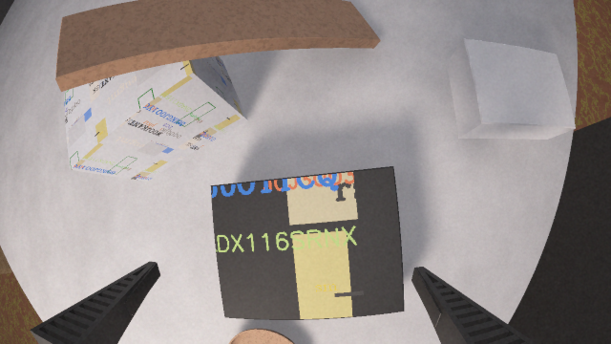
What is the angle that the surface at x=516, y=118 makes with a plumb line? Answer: 87 deg
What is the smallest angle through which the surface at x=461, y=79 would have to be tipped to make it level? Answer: 90 deg
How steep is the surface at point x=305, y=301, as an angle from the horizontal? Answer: 0 deg
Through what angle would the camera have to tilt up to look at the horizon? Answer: 79 deg
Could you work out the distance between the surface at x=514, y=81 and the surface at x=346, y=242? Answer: 137 mm
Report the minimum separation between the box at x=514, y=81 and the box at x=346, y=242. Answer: 56 mm
